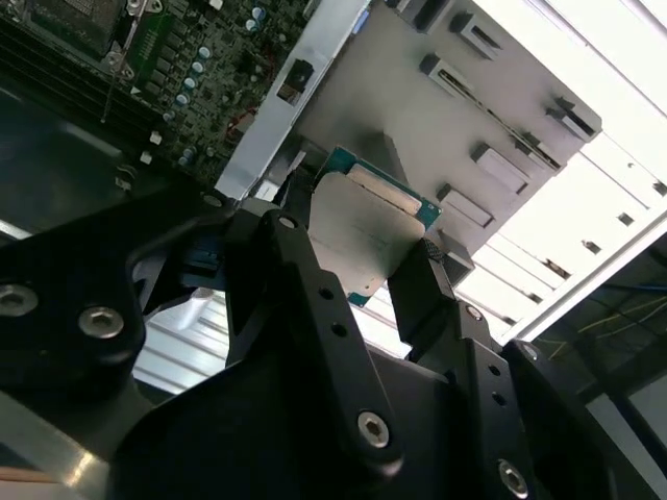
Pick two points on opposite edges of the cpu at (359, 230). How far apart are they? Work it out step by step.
Real size ≈ 4.3 cm
Opposite edges: (311, 196), (403, 260)
Size in pixels = √((403 − 311)² + (260 − 196)²) = 112 px
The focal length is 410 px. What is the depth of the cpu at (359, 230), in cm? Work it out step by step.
Distance from the camera = focal length × real size ÷ size in pixels = 410 × 4.3 ÷ 112 = 15.7 cm
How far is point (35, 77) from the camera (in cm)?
32.3
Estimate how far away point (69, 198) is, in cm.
28.3
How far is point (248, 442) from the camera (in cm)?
6.2
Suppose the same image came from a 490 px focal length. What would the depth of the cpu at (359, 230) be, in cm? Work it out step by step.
Distance from the camera = focal length × real size ÷ size in pixels = 490 × 4.3 ÷ 112 = 18.8 cm
